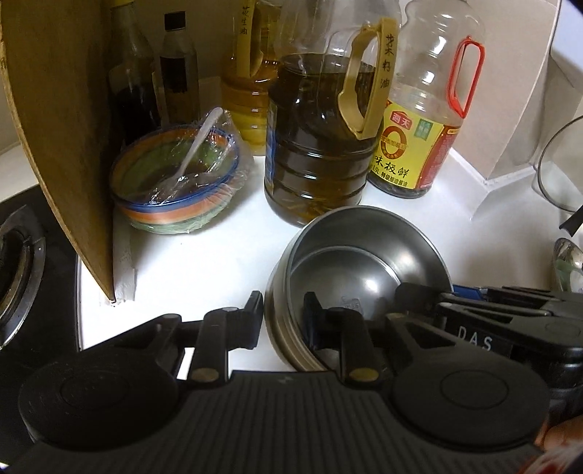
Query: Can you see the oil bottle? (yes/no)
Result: yes
